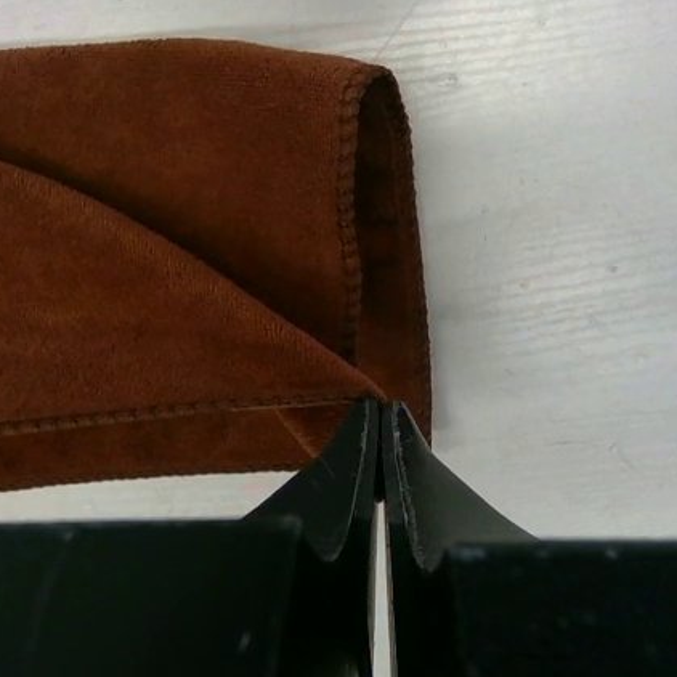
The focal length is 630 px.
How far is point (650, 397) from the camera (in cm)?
21.2
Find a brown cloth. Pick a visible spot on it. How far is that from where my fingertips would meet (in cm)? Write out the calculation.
Where the fingertips would meet: pixel (380, 416), depth ≈ 14.9 cm
Brown cloth: pixel (140, 251), depth ≈ 18.5 cm
Ahead = object depth - fingertip depth = 18.5 - 14.9 = 3.6 cm
Right of the fingertips ≈ -7.1 cm
Down from the fingertips ≈ -4.4 cm
Distance = sqrt(ahead^2 + right^2 + down^2) = sqrt(3.6^2 + (-7.1)^2 + (-4.4)^2) = 9.1 cm
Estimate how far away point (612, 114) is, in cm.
18.4
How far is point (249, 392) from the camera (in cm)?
17.9
